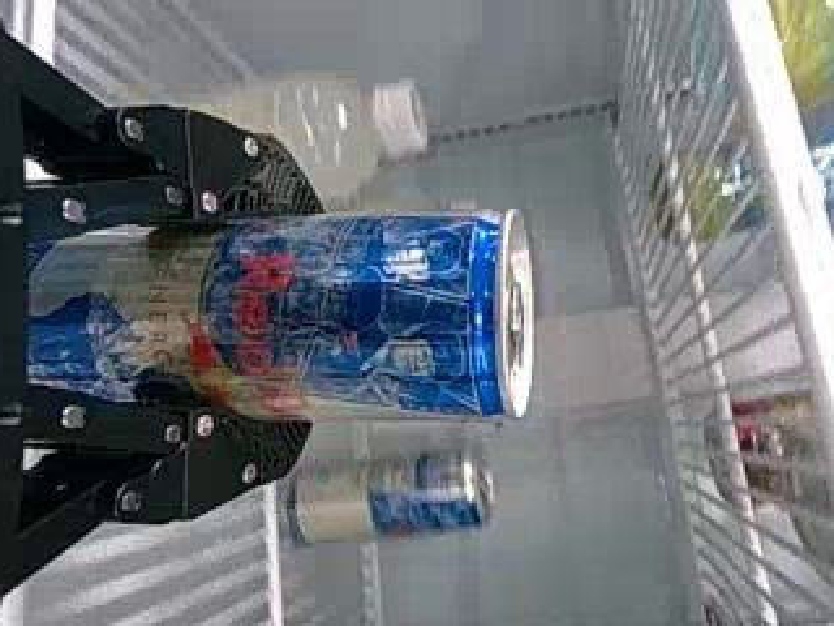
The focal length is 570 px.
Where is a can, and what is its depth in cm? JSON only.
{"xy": [353, 316], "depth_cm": 12.3}
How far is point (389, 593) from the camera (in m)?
0.512
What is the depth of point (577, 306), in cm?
54.1
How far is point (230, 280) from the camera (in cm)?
13.1
